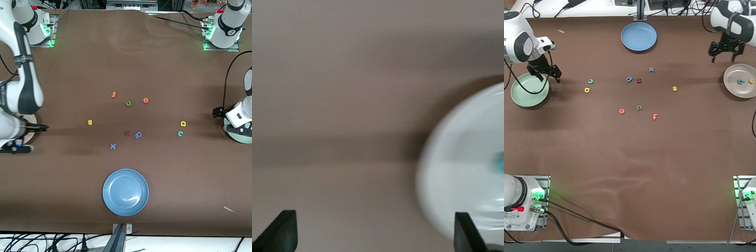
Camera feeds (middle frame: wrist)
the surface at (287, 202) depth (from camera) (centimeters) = 31
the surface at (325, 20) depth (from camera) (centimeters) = 23
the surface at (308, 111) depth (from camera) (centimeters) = 26
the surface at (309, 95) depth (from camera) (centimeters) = 25
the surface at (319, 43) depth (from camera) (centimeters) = 24
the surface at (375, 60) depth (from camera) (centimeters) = 24
